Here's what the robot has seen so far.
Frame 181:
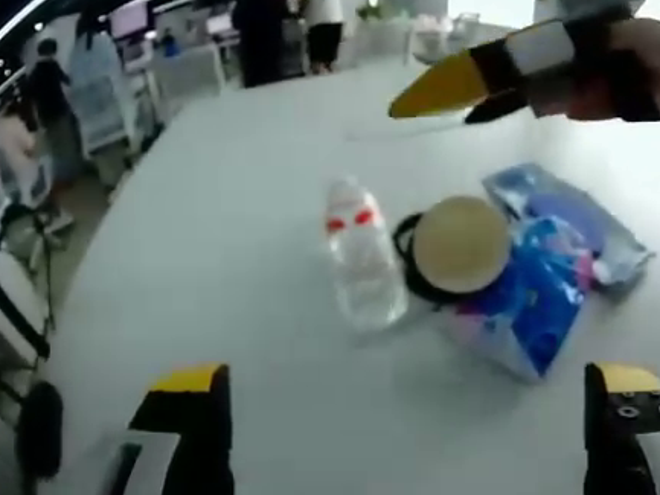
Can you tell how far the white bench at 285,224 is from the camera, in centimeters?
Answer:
36.1
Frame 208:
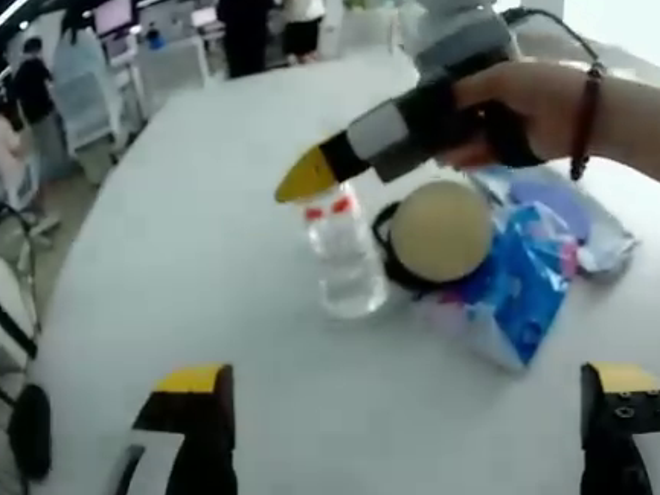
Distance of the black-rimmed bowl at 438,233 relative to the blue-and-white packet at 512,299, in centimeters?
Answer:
7.2
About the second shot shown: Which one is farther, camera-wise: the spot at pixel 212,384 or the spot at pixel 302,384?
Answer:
spot at pixel 302,384
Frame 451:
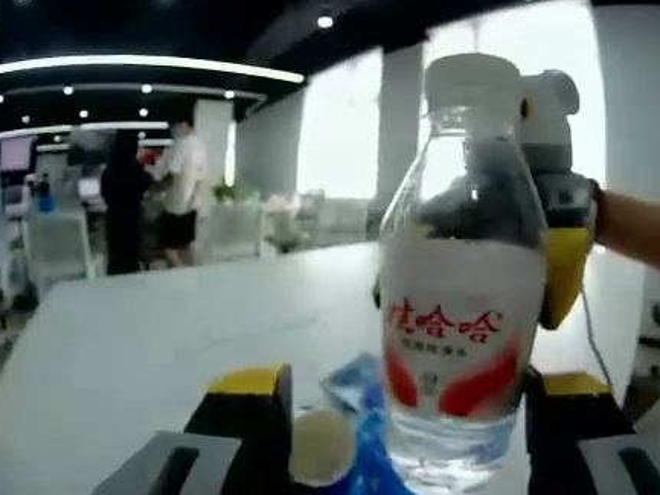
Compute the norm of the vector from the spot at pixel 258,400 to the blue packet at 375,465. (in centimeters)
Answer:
21.8
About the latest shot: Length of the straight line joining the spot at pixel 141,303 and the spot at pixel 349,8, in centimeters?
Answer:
332.1
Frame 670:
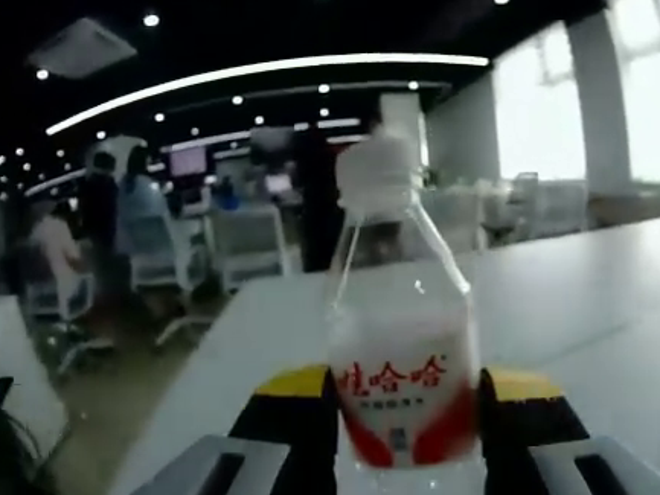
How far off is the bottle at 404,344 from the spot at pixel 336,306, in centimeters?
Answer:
2.3
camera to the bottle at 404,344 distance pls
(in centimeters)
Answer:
8.6
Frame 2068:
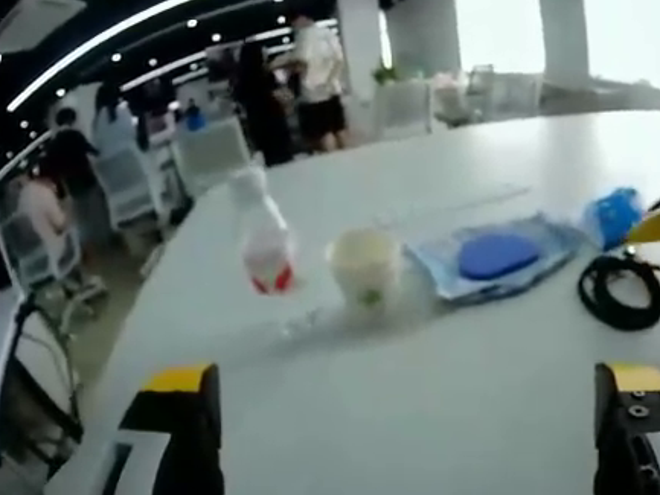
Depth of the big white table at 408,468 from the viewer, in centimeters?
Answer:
18.5
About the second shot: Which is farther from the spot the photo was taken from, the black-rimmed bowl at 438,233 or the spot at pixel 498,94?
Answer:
black-rimmed bowl at 438,233
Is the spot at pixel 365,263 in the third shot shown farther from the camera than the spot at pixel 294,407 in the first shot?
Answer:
yes
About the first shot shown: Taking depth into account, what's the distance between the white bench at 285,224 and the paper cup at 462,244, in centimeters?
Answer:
20.6
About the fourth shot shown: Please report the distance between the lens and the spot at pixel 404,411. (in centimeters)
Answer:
8.6
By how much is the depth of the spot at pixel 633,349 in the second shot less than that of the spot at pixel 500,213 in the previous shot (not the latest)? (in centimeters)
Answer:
257.6
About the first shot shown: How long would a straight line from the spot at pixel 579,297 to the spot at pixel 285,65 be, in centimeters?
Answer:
277.9
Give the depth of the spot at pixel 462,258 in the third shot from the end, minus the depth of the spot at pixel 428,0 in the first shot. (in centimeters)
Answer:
-349.8
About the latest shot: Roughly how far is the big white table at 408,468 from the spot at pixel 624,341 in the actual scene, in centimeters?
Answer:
22.2
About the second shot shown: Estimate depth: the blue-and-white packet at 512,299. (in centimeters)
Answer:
20.0
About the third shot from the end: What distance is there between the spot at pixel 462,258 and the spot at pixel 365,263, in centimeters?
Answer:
106.1
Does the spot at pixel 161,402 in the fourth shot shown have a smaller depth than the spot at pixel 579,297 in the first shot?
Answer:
no
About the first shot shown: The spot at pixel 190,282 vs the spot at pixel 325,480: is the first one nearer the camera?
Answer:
no
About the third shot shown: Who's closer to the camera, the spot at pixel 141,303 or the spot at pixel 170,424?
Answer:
spot at pixel 170,424
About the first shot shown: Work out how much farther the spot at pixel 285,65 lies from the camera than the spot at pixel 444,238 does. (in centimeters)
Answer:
220.4
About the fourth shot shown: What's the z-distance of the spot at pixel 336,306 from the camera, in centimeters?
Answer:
9.6
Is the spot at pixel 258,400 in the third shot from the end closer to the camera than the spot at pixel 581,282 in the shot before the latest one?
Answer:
yes
